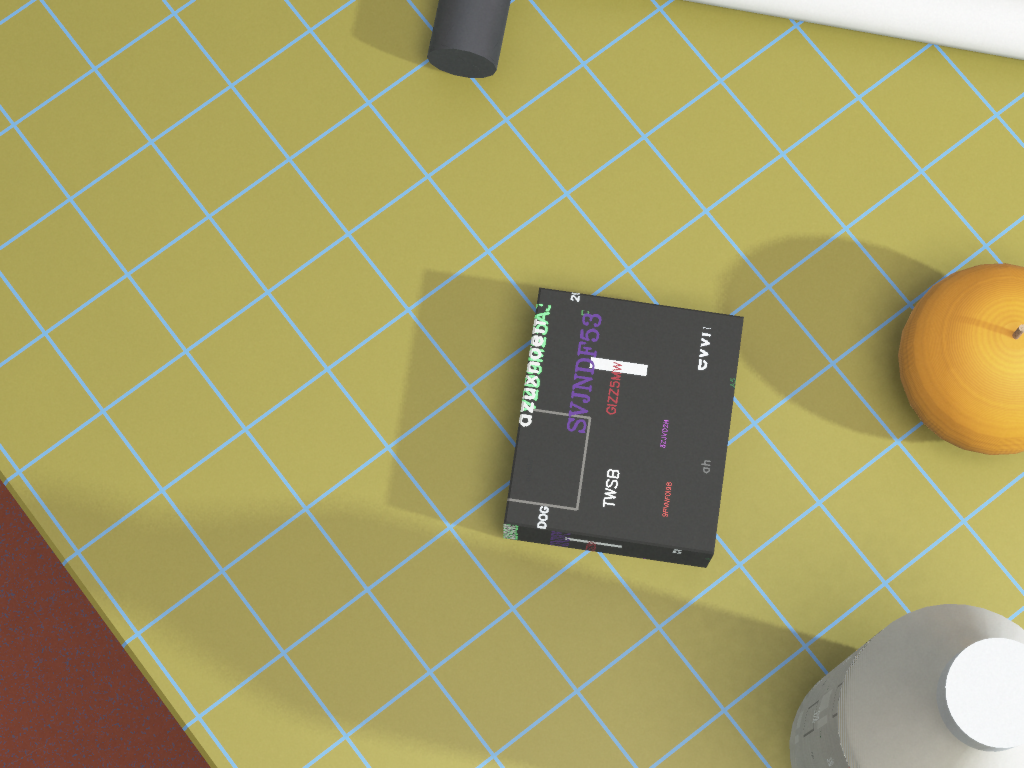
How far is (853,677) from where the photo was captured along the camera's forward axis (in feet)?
2.181

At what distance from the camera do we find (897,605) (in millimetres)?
806

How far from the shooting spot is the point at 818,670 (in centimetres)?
80.0

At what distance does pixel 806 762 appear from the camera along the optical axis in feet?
2.474

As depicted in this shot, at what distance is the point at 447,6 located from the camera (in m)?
0.837

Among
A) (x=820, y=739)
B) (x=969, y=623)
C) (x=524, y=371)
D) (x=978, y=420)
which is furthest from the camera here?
(x=524, y=371)

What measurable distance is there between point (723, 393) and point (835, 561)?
0.076 metres

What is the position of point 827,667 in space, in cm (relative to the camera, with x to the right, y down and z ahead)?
(11.4, 10.2, 80.0)

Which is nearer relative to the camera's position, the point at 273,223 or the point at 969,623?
the point at 969,623

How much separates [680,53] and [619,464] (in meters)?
0.174

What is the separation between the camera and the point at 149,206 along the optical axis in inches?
33.11

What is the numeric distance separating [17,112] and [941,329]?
1.175 ft

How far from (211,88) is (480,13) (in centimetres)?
10.9

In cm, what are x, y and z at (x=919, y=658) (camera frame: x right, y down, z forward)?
(11.8, 8.0, 64.3)

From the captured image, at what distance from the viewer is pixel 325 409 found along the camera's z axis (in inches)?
32.37

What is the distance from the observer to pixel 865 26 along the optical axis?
845 mm

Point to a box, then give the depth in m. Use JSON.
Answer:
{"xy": [624, 428], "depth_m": 0.790}

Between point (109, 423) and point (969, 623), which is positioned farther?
point (109, 423)
